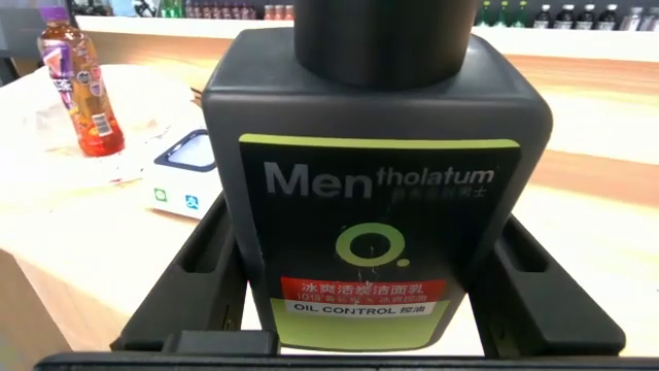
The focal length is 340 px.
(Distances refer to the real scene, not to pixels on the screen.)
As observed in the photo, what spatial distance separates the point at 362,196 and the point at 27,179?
1.815 feet

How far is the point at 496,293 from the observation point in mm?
84

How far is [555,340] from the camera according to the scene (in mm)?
65

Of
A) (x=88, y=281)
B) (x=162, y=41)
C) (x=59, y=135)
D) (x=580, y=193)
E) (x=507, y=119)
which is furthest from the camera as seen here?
(x=162, y=41)

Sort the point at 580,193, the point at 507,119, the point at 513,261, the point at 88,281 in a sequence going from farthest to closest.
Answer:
the point at 580,193 → the point at 88,281 → the point at 513,261 → the point at 507,119

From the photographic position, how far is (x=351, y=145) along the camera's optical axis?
0.064 m

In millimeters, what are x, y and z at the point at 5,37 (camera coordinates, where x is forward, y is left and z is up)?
(783, 763, 353)

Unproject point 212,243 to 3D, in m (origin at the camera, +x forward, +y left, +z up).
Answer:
(0.094, 0.033, -0.016)

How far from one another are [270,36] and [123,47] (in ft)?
3.379

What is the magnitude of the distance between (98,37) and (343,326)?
1097 millimetres

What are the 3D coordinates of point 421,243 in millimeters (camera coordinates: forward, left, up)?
(80, -22, -14)

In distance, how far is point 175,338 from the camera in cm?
6.2

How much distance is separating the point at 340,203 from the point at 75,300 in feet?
1.435

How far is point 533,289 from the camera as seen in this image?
0.250 feet

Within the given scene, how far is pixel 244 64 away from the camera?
0.068m

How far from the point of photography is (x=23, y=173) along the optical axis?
45.0 centimetres

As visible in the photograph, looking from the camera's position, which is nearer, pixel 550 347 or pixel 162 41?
pixel 550 347

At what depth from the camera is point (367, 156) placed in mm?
65

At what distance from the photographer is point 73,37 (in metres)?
0.487

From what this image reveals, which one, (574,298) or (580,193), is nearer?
(574,298)

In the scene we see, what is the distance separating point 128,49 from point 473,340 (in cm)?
102.0

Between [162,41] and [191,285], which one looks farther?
[162,41]

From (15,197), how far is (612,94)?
820 mm
